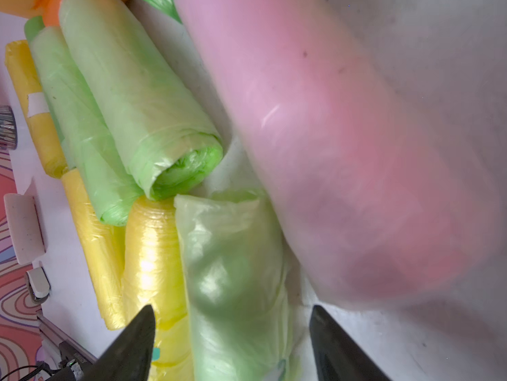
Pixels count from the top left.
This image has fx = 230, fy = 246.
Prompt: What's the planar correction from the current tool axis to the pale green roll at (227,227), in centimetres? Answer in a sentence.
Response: To line the gripper up with the pale green roll at (227,227) in its own frame, it should move 0.2 centimetres left and 3.3 centimetres up.

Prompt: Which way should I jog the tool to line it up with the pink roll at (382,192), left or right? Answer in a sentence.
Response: For alignment with the pink roll at (382,192), the direction of travel is right.

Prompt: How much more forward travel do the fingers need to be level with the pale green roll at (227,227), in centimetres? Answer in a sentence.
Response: Depth-wise, along the approach, the pale green roll at (227,227) lies in front of the fingers by 1.3 centimetres.

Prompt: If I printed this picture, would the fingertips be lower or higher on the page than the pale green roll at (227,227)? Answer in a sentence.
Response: The fingertips are lower in the picture.

